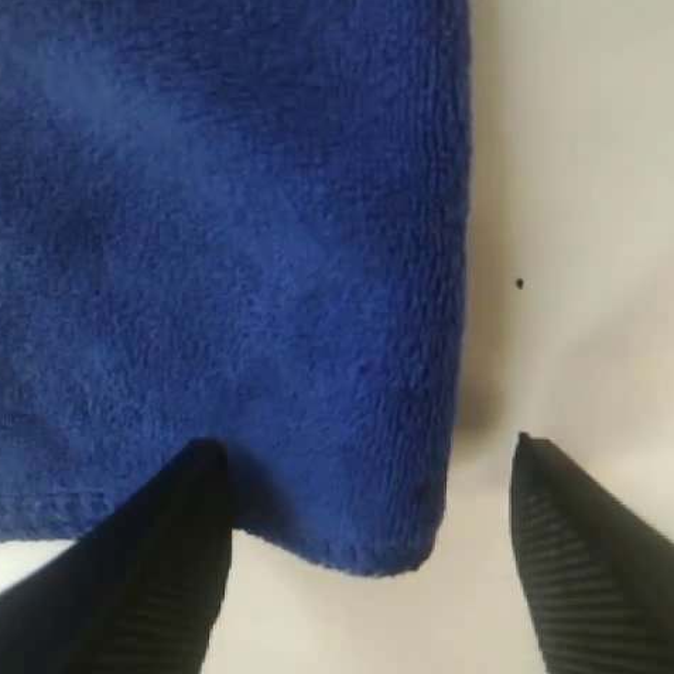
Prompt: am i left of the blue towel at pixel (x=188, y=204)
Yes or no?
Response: No.

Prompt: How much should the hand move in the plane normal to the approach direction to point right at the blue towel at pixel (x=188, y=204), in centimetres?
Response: 3.0 centimetres to the left and 4.7 centimetres up.

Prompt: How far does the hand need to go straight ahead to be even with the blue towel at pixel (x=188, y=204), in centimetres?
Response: 1.2 centimetres.

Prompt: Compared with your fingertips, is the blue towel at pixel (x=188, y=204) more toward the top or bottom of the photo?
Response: Top.

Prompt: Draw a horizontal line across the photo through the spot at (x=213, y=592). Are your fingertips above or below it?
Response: Above.

